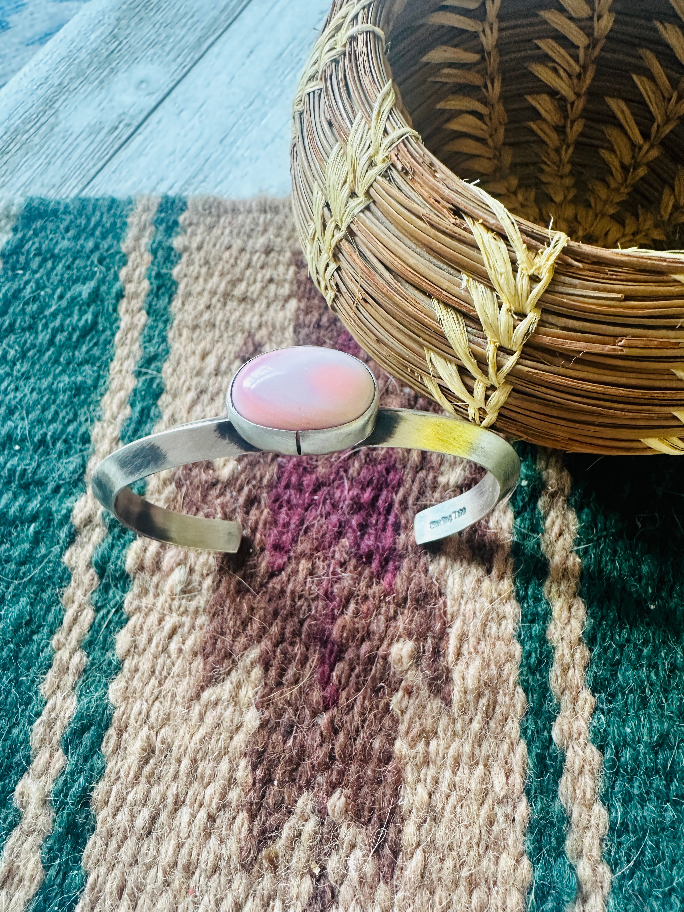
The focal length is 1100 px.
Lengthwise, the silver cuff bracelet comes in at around 6 centimeters.
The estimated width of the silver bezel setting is 2 centimeters.
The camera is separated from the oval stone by 16 centimeters.
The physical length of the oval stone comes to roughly 2 centimeters.
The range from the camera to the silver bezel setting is 16 centimeters.
